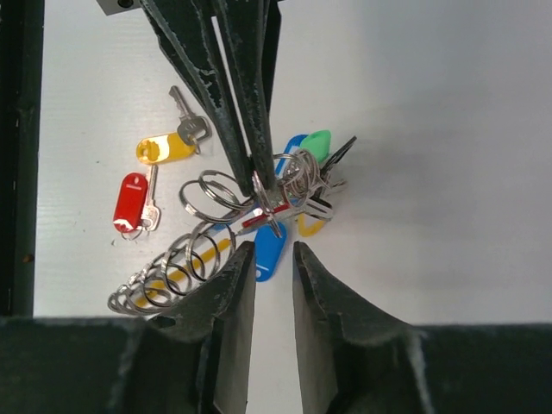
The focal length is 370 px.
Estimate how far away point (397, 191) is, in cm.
27.7
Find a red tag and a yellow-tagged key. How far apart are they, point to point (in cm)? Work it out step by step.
Red tag: at (133, 190), depth ≈ 29.6 cm
Yellow-tagged key: at (160, 148), depth ≈ 29.6 cm
Offset across the image ≈ 4.0 cm
Depth offset = 29.6 - 29.6 = 0.0 cm
Straight-line distance = sqrt(offset across the image^2 + depth offset^2) = sqrt(4.0^2 + 0.0^2) = 4.0 cm
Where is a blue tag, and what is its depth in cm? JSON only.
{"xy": [267, 243], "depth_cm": 27.7}
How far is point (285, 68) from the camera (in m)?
0.293
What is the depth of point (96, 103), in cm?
30.9
